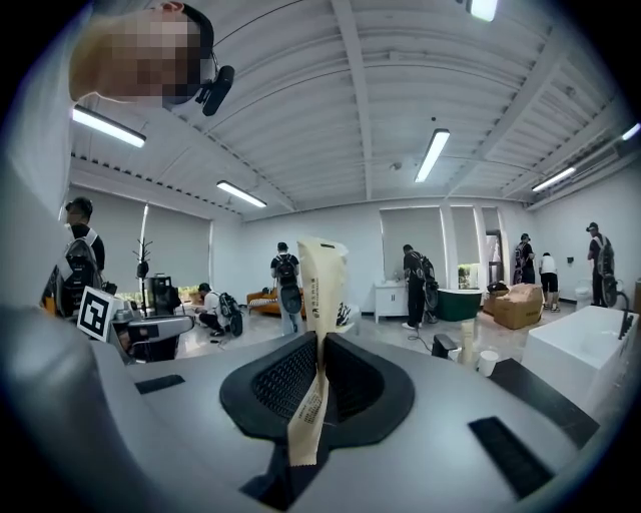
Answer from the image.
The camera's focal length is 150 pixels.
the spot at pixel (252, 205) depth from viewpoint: 149.2 in
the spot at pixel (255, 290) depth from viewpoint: 165.4 in
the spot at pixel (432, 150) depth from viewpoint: 53.8 in
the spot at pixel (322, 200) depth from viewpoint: 140.7 in
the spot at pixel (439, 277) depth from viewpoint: 115.8 in
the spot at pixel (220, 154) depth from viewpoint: 65.2 in
